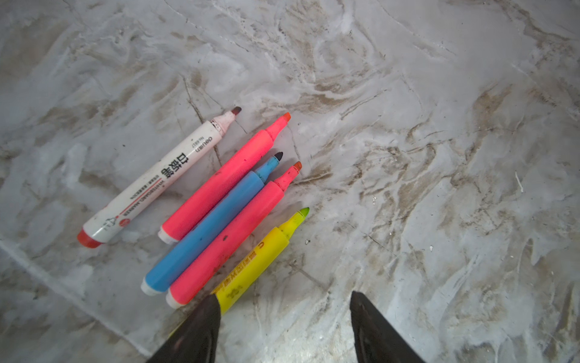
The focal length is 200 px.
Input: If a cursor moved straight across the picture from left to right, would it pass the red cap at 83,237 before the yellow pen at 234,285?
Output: yes
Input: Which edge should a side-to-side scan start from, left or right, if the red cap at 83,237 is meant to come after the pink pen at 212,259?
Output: right
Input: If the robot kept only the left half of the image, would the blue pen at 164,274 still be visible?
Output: yes
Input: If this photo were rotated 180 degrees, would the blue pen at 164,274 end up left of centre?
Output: no
